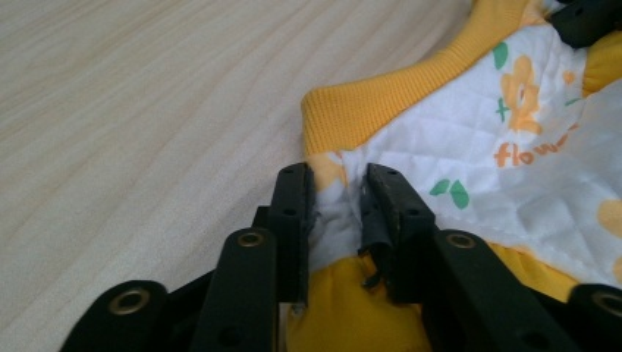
Seen from the camera, the surface at (71, 197) lies at a depth of 11 cm.
The straight-line distance between the quilted white garment seen at (470, 138) and the surface at (71, 197) is 14 cm.
The surface at (269, 35) is more remote from the camera than the surface at (233, 261) by 8 cm.
Of the surface at (109, 138) and the surface at (374, 210), the shallower in depth is the surface at (374, 210).
The camera sees the surface at (78, 147) at a depth of 12 cm.
The surface at (109, 138) lies at a distance from the surface at (198, 187) of about 4 cm.
The vector from the surface at (78, 147) to the surface at (269, 35) has a length of 9 cm.
